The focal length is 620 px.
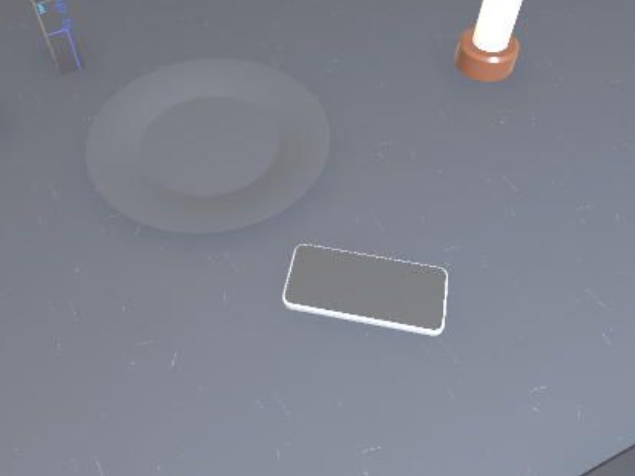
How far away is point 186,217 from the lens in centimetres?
60.3

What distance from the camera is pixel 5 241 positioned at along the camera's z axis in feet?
1.945

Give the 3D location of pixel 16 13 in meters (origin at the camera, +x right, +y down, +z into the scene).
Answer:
(-0.404, -0.301, 0.812)

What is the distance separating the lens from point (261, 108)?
0.709 metres

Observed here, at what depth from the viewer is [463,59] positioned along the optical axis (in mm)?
743

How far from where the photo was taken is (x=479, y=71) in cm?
74.0

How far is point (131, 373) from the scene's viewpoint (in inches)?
20.39

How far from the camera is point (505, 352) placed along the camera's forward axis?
54.4 cm

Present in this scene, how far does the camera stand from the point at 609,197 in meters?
0.653

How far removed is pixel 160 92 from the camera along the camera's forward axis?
71.1cm
